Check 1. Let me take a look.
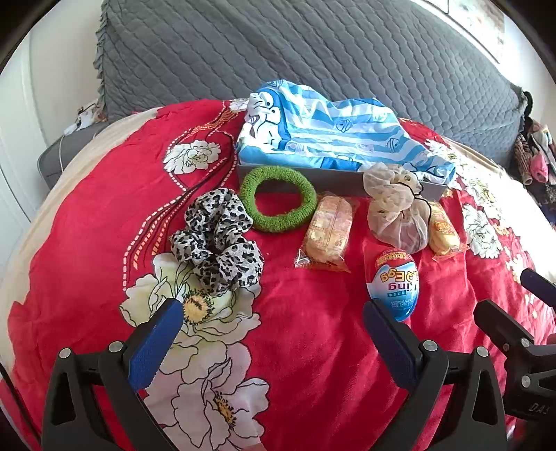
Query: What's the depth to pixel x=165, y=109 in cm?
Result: Estimated at 41.5 cm.
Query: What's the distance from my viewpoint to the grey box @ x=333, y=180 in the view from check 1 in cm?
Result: Somewhere near 24.4 cm.
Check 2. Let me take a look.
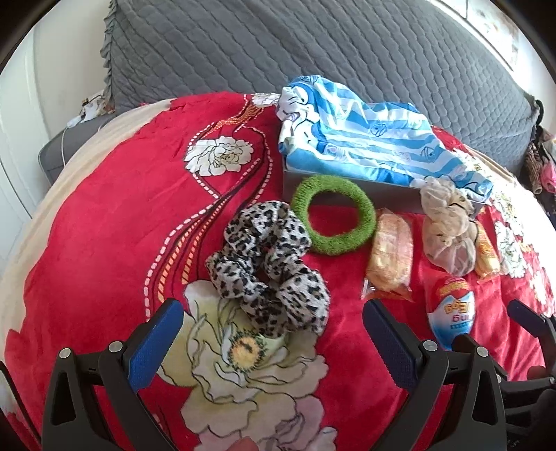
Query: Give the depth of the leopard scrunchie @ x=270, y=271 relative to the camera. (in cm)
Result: The depth is 15.2 cm.
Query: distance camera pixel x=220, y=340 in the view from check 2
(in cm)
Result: The depth is 12.9 cm.
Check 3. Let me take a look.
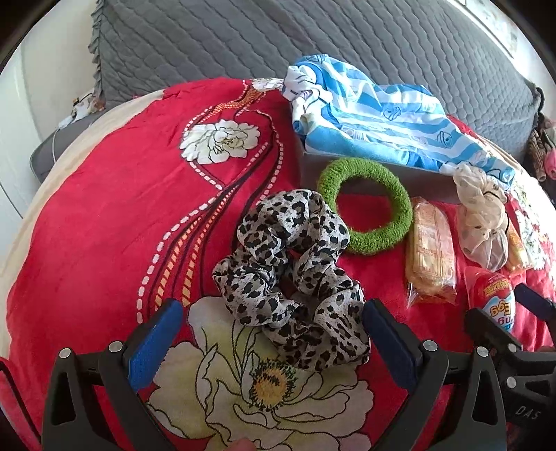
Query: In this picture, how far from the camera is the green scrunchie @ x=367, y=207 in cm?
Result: Roughly 16.7 cm from the viewpoint.
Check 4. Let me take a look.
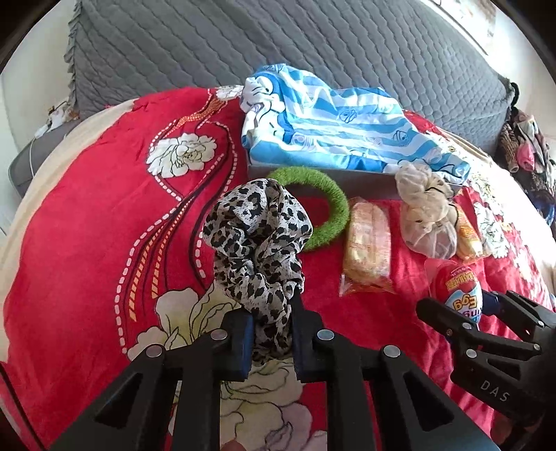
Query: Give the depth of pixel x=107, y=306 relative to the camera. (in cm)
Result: 11.5 cm, roughly.
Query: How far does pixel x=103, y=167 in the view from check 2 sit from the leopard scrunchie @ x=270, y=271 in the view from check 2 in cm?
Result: ~26.7 cm
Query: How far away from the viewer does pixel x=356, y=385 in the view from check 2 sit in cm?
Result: Depth: 11.0 cm.
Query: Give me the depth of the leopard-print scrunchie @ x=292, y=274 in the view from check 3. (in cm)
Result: 11.5 cm.
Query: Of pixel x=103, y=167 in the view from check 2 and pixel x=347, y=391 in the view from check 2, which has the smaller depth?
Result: It's pixel x=347, y=391 in the view from check 2.
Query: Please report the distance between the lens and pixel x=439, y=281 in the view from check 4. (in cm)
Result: That's 12.3 cm.
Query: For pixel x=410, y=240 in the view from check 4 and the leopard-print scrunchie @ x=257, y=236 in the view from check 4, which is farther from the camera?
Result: Pixel x=410, y=240 in the view from check 4 sits farther back.
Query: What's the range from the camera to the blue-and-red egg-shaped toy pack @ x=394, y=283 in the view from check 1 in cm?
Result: 15.0 cm.
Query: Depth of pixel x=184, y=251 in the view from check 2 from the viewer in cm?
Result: 16.6 cm from the camera.
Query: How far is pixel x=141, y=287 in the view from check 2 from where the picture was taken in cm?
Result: Roughly 13.8 cm.
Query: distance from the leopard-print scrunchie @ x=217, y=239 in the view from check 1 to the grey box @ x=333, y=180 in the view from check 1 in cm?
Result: That's roughly 15.1 cm.
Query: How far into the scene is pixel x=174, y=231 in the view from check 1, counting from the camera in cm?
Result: The depth is 20.3 cm.
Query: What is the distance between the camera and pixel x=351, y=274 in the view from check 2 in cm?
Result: It's about 17.2 cm away.
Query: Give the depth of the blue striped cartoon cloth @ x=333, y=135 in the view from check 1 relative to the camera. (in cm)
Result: 36.7 cm.
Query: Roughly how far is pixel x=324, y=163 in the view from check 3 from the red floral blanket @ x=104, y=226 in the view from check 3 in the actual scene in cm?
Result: 18.4 cm or so.
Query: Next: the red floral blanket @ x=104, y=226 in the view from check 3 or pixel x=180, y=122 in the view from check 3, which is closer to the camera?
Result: Looks like the red floral blanket @ x=104, y=226 in the view from check 3.
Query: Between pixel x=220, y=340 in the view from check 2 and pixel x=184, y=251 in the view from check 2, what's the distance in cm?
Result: roughly 7.8 cm
